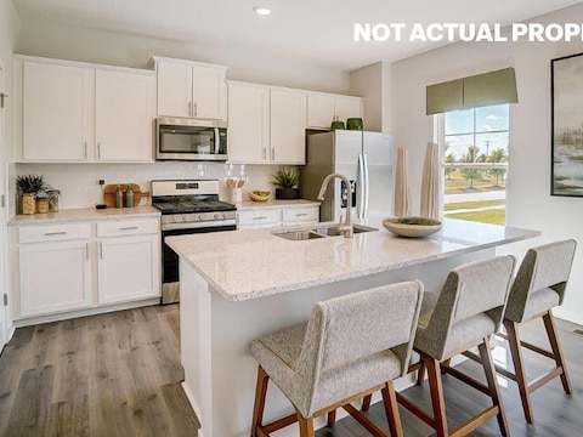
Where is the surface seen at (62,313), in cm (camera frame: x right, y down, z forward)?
(-198, 82, 348)

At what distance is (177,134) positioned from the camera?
160 inches

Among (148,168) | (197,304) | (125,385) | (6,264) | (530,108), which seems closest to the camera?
(197,304)

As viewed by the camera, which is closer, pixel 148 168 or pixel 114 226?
pixel 114 226

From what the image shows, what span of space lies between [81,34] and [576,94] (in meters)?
4.49

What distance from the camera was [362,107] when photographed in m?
5.32

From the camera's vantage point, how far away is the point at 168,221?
3767 millimetres

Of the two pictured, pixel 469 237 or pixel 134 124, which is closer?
pixel 469 237

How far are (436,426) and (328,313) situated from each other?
955 mm

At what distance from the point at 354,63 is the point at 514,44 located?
1942mm

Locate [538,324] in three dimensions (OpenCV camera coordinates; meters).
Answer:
(2.06, 0.89, 3.37)

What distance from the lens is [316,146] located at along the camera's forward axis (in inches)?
190

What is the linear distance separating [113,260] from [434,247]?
2771 mm

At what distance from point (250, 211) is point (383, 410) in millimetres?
2599

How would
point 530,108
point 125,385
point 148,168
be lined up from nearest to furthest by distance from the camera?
point 125,385, point 530,108, point 148,168

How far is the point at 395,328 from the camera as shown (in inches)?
56.5

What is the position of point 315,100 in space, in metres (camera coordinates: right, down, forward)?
(0.29, -1.45, 4.96)

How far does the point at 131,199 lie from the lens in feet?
13.4

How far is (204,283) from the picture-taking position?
67.1 inches

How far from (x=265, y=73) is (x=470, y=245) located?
3666 millimetres

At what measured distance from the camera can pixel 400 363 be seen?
1571mm

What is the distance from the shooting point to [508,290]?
1.91 metres
